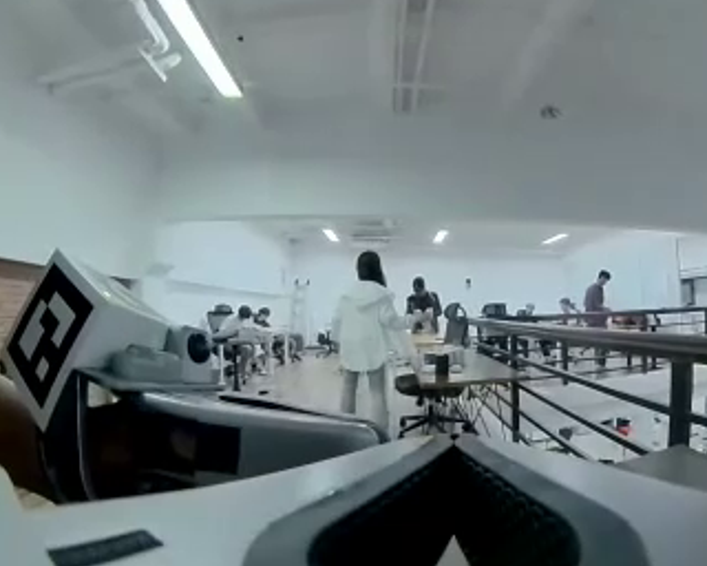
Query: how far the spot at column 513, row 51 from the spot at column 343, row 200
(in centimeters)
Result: 236.9 centimeters
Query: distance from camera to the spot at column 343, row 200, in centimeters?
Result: 371.9 centimeters
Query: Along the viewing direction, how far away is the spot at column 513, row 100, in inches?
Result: 126.9 inches
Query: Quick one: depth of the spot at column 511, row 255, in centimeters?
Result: 497.6 centimeters
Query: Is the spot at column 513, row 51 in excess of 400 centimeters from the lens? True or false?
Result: false
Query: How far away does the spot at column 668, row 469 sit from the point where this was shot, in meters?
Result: 0.470 meters
